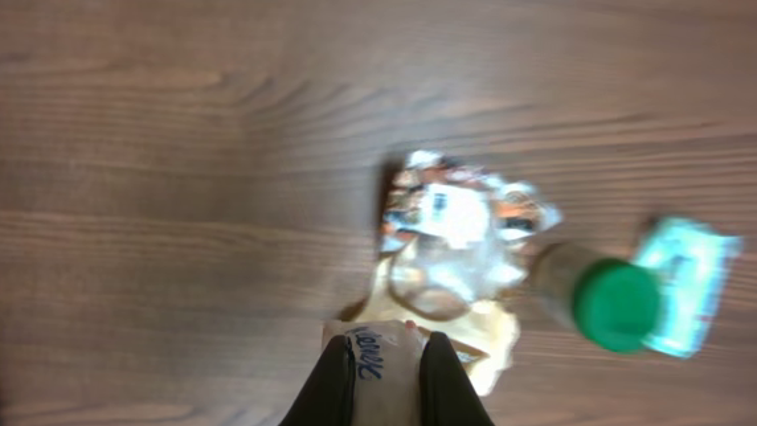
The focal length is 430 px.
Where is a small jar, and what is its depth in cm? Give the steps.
Location: (598, 291)
Opposite edges: (580, 331), (610, 257)
Size in pixels = √((610 - 580)² + (331 - 257)²) = 80 px
Physical size ≈ 5.9 cm
Depth = focal length · physical size / size in pixels = 430 · 5.9 / 80 = 31.7 cm
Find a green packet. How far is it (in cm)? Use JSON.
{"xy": [687, 253], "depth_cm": 36.5}
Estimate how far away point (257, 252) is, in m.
0.36
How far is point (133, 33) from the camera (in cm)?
33.6
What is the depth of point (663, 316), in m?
0.31
